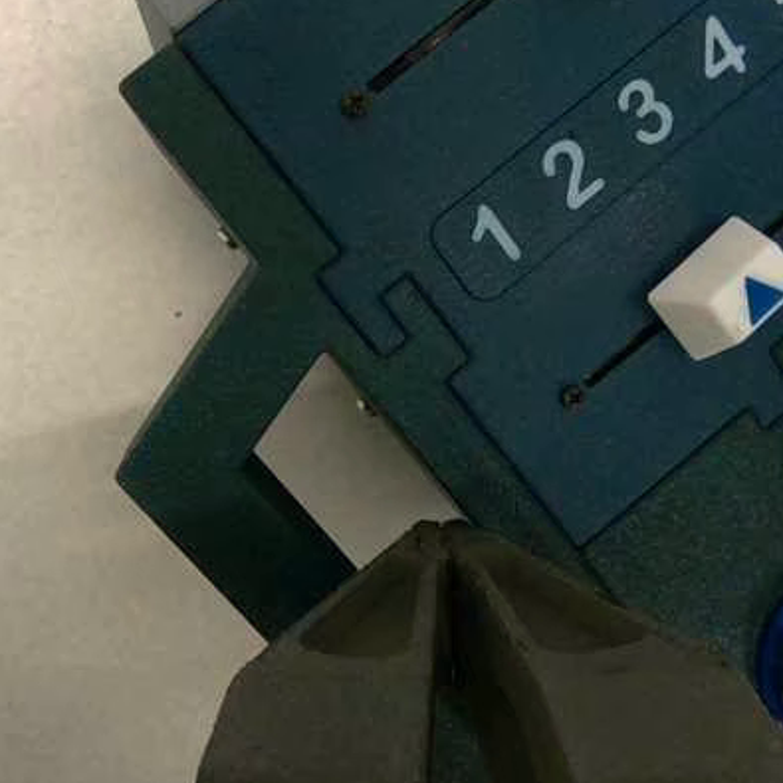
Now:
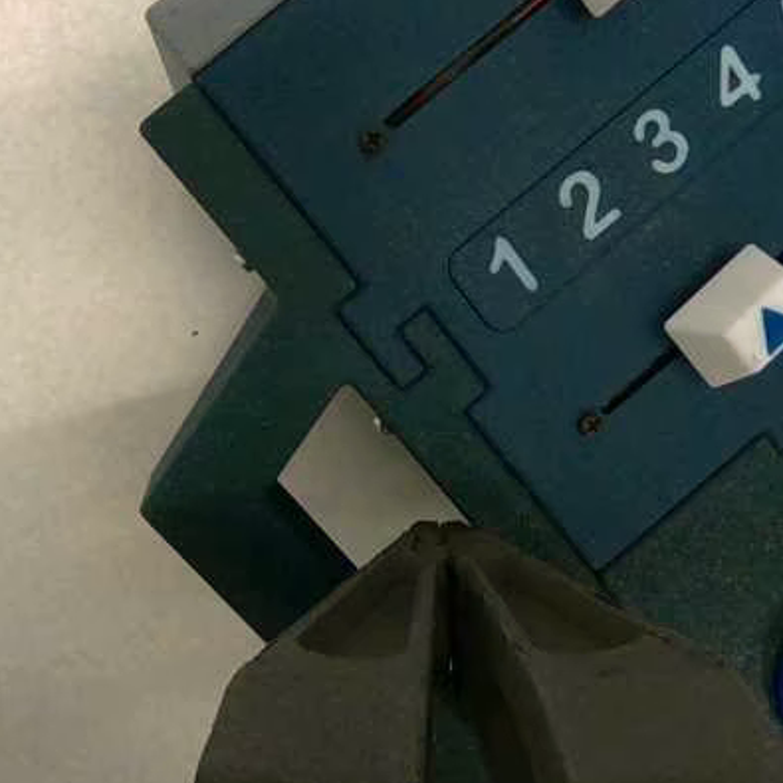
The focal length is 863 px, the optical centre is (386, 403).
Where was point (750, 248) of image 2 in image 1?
[734, 219]
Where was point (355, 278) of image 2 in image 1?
[337, 244]
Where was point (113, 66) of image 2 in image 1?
[99, 42]
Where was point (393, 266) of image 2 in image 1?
[375, 232]
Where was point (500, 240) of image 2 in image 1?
[483, 209]
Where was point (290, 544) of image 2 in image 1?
[268, 513]
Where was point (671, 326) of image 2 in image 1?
[654, 296]
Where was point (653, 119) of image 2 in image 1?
[637, 90]
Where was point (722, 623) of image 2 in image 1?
[704, 602]
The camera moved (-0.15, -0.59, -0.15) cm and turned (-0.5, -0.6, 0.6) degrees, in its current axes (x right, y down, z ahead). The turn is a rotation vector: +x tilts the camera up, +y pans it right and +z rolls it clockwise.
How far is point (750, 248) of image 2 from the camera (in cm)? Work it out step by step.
Same point in image 1: (734, 219)
Lens distortion: small
Without the rotation = (734, 219) rotated by (0.5, 0.6, -0.6) degrees = (743, 207)
Disparity in y = 207 − 248 = -41 px
Pixels from centre = 207 − 403 = -196 px
Depth = (focal length × move down − pixels from centre × move ahead) / disparity = (863 × (-0.59) − (-196) × (-0.15)) / (-41) = (-509.17 − 29.4) / (-41) = -538.57 / (-41) = 13.1 cm
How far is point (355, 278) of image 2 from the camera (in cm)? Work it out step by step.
Same point in image 1: (337, 244)
Lens distortion: small
Without the rotation = (337, 244) rotated by (0.5, 0.6, -0.6) degrees = (344, 237)
Disparity in y = 237 − 278 = -41 px
Pixels from centre = 237 − 403 = -166 px
Depth = (focal length × move down − pixels from centre × move ahead) / disparity = (863 × (-0.59) − (-166) × (-0.15)) / (-41) = (-509.17 − 24.9) / (-41) = -534.07 / (-41) = 13.0 cm
